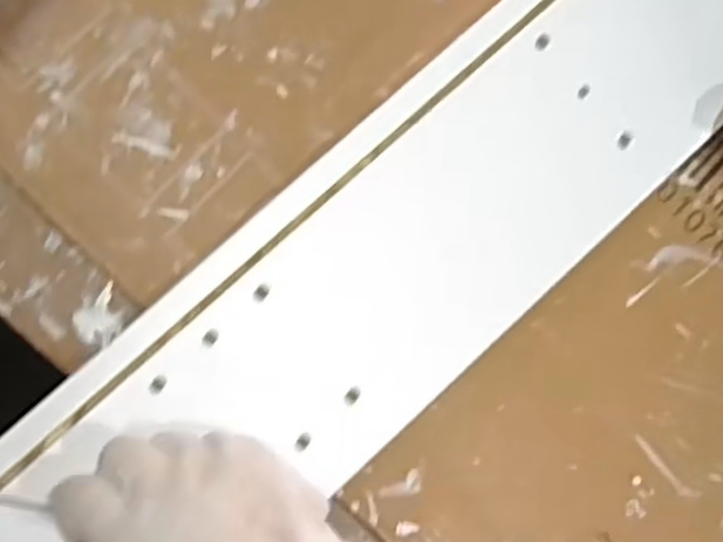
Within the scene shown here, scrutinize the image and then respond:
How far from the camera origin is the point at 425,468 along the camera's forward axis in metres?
0.394

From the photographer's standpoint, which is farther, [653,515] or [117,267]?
[653,515]

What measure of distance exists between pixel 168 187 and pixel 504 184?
16.2 centimetres

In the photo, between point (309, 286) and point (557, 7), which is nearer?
point (309, 286)

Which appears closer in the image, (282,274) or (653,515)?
(282,274)

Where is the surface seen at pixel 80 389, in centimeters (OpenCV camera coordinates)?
(-12.5, 5.2, 34.5)

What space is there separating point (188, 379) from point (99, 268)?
0.226 feet

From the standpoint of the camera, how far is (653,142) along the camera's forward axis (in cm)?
44.1

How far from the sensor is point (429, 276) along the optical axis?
1.303 feet

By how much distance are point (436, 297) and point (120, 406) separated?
0.157 m

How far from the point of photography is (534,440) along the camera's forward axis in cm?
41.0

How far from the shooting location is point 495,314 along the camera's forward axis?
0.403 meters

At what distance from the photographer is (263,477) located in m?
0.305

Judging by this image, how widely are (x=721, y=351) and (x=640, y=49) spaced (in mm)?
159

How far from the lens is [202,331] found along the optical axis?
1.198ft

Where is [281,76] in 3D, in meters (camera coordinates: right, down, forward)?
(-0.041, -0.092, 0.409)

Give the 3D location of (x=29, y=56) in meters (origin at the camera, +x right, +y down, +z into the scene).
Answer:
(-0.155, -0.099, 0.378)

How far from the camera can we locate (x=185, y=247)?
1.256 feet

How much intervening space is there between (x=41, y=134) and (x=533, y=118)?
0.776ft

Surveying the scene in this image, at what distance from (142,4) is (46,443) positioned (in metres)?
0.212

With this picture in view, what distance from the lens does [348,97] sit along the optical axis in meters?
0.414
